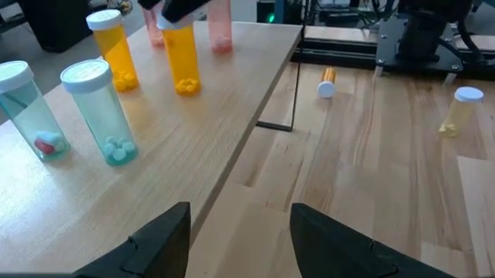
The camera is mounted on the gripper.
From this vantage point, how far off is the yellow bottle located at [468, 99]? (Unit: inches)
13.6 in
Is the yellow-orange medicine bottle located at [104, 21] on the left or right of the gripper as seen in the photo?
Left
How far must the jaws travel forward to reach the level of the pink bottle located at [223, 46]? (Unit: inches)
8.8 in
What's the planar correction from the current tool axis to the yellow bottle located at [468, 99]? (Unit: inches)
Right by 11.3 in, then up by 0.5 in
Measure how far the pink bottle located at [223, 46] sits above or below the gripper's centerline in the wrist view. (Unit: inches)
Up by 2.6 in
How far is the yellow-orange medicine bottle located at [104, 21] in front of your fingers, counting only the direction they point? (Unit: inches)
5.8 in
